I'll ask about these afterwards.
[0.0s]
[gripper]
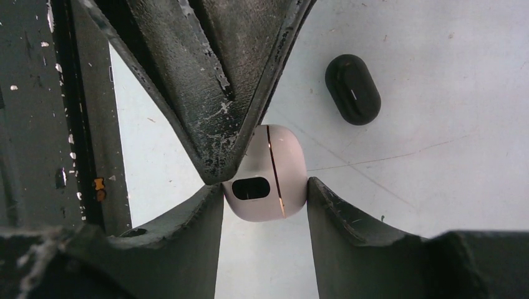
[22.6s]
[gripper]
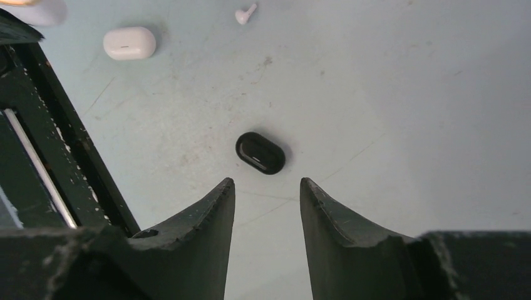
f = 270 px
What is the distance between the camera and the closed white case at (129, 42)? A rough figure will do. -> roughly 0.34 m
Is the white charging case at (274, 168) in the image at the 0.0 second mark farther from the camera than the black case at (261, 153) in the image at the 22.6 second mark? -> no
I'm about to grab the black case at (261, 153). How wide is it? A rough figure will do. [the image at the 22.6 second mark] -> roughly 0.04 m
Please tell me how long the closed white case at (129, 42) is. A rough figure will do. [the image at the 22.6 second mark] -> roughly 0.06 m
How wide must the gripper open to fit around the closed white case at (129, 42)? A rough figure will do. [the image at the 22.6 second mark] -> roughly 0.04 m
